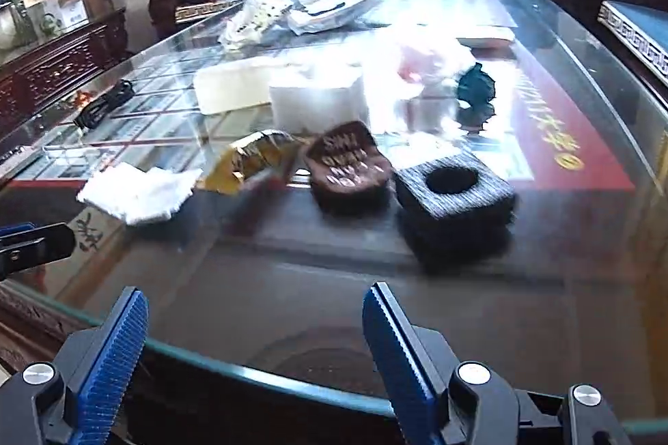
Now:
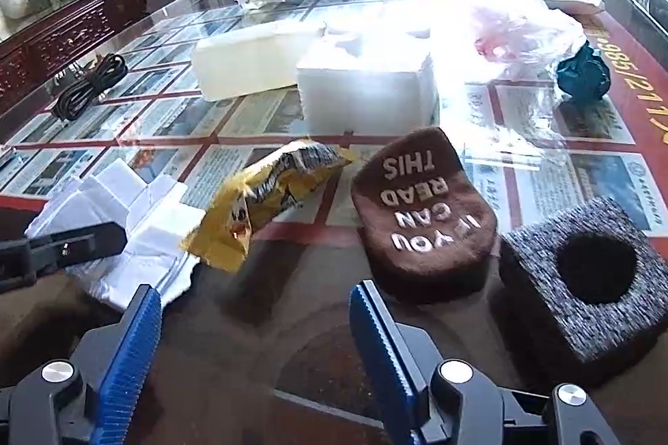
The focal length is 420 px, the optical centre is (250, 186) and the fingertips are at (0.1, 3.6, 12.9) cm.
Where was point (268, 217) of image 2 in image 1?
[252, 172]
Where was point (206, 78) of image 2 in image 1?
[204, 97]
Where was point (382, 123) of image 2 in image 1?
[325, 123]
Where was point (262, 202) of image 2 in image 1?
[249, 159]
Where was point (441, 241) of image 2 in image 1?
[360, 181]
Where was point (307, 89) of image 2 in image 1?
[276, 102]
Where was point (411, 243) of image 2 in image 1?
[340, 181]
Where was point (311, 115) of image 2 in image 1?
[279, 120]
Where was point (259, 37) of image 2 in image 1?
[242, 68]
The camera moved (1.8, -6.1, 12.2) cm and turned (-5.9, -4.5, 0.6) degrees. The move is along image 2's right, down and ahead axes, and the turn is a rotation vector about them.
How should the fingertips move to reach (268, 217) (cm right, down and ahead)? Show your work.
Match in image 1: (252, 172)
Lens distortion: small
Corrected for the turn = (252, 172) rotated by (5.9, 4.5, -0.6) degrees = (285, 128)
Shift in y = 128 − 217 = -89 px
Pixels from centre = 128 − 186 = -58 px
Depth = (focal length × move down − pixels from centre × move ahead) / shift = (420 × (-6.1) − (-58) × 12.2) / (-89) = (-2562 − (-707.6)) / (-89) = -1854.4 / (-89) = 20.8 cm
Right of the camera = (x − centre x) × depth / focal length = (268 − 250) × 20.8 / 420 = 0.9 cm
Down from the camera = (y − centre y) × depth / focal length = (217 − 186) × 20.8 / 420 = 1.5 cm
From the fingertips = (right, down, depth) − fingertips = (0.9, 1.5, 20.8) − (0.1, 3.6, 12.9) = (0.8, -2.1, 7.9) cm
Would the fingertips close on that exact spot? no
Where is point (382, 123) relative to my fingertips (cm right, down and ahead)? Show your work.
Match in image 1: (325, 123)
Lens distortion: small
Corrected for the turn = (325, 123) rotated by (5.9, 4.5, -0.6) degrees = (361, 75)
Shift in y = 75 − 123 = -48 px
Pixels from centre = 75 − 186 = -111 px
Depth = (focal length × move down − pixels from centre × move ahead) / shift = (420 × (-6.1) − (-111) × 12.2) / (-48) = (-2562 − (-1354.2)) / (-48) = -1207.8 / (-48) = 25.2 cm
Right of the camera ≈ 8.3 cm
Down from the camera ≈ -3.9 cm
From the fingertips = (right, down, depth) − fingertips = (8.3, -3.9, 25.2) − (0.1, 3.6, 12.9) = (8.2, -7.5, 12.3) cm
Would the fingertips close on that exact spot? no
